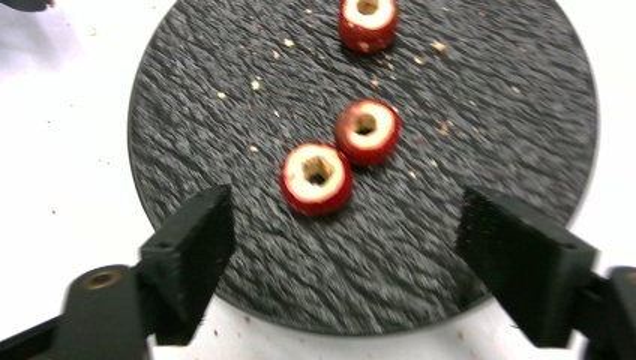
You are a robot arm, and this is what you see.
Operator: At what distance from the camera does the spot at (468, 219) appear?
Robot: 9 cm.
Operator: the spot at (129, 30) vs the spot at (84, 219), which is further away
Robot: The spot at (129, 30).
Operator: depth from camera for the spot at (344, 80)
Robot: 16 cm.
